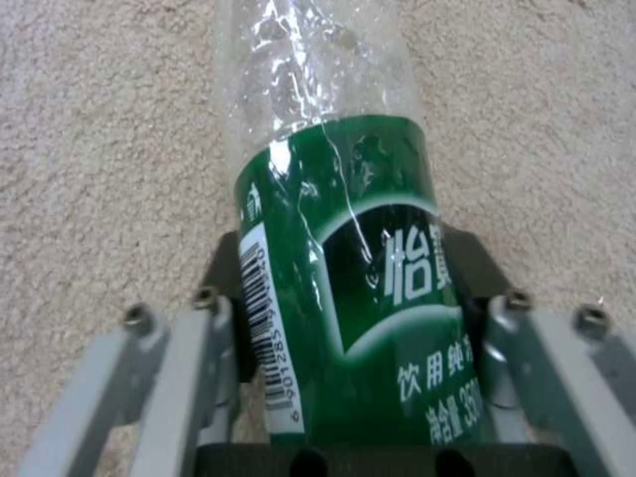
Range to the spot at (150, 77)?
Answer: 18 centimetres.
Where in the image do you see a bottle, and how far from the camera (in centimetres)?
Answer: (331, 265), 8 centimetres
